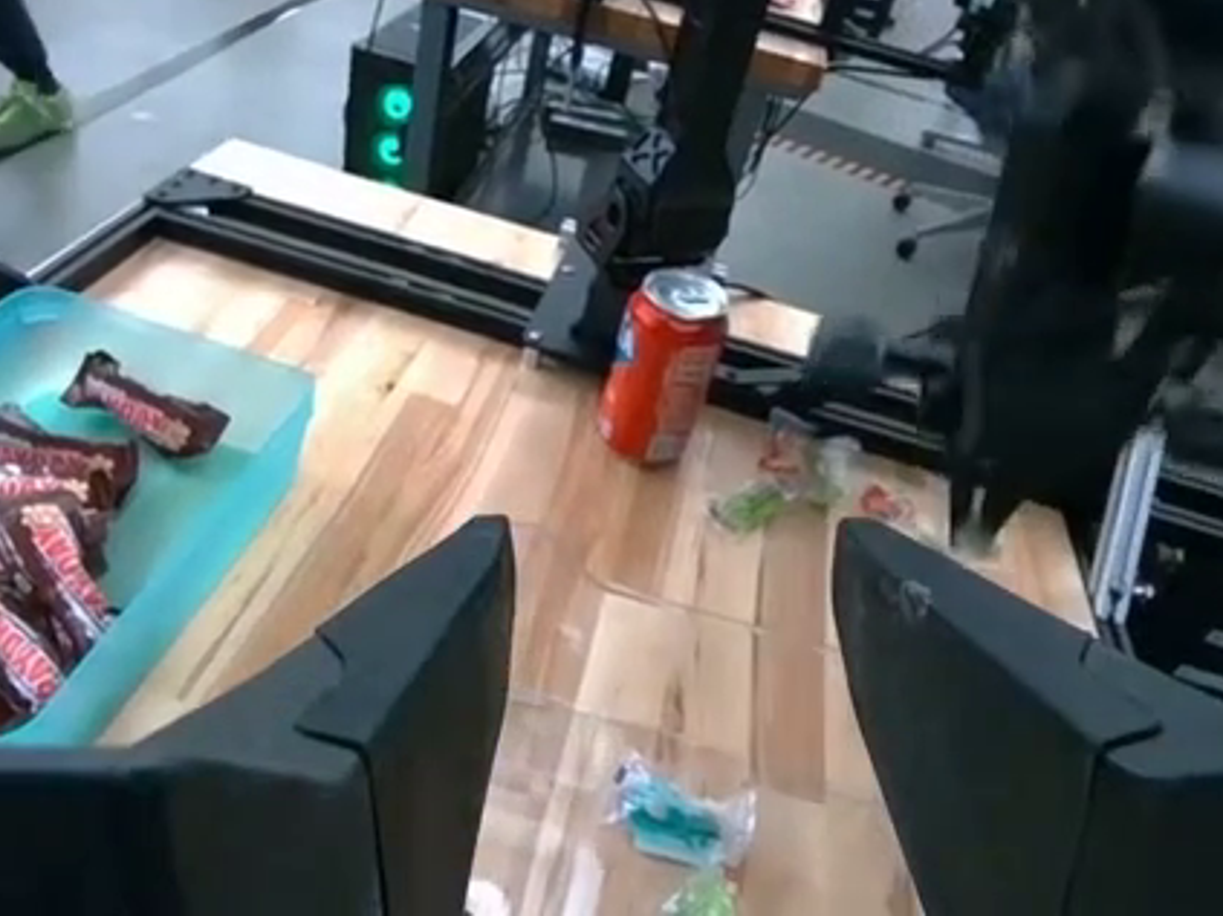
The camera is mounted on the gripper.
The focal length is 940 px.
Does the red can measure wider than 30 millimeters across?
Yes.
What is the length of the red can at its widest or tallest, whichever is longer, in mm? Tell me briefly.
The real-world length of the red can comes to approximately 133 millimeters.
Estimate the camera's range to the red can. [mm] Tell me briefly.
In camera coordinates, the red can has a depth of 577 millimeters.
